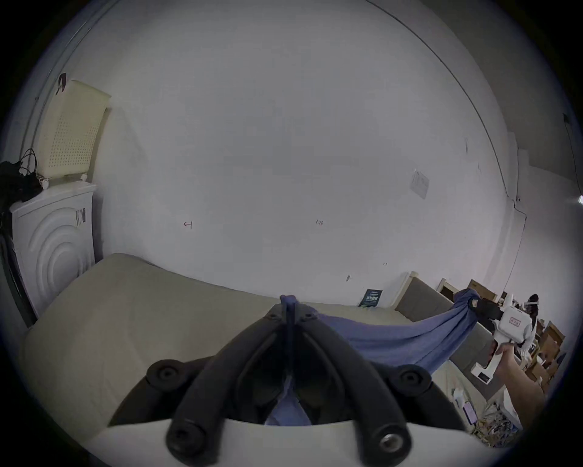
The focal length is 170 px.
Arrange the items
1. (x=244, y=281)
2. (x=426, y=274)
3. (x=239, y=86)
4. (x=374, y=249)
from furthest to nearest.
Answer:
(x=426, y=274) > (x=374, y=249) > (x=244, y=281) > (x=239, y=86)

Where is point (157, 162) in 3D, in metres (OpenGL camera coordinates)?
(-0.649, 0.346, -0.618)

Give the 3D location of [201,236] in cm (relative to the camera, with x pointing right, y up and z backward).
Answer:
(-44.3, -1.3, -77.4)

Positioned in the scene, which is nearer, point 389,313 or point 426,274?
point 389,313

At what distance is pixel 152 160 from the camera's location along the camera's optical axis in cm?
60.7

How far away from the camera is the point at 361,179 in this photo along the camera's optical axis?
2.865ft

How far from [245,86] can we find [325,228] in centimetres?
83.8

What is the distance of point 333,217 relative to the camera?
90.2cm

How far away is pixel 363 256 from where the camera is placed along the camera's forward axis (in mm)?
1029

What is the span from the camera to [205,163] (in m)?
0.68

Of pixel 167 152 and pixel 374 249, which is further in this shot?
pixel 374 249

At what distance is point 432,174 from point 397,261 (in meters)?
0.75

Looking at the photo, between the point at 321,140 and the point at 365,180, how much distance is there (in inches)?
13.06

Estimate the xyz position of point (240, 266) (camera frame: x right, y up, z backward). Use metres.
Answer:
(-0.268, -0.170, -0.861)

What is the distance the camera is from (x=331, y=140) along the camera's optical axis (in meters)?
0.78

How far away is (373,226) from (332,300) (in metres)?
0.55

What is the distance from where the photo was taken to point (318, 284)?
1.00m

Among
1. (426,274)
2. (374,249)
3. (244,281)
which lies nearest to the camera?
(244,281)

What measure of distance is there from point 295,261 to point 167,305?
665 millimetres

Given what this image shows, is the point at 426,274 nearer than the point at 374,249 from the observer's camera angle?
No

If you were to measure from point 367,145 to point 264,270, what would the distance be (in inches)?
35.18

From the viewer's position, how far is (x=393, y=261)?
1117mm

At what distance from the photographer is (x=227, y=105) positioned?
0.62 metres
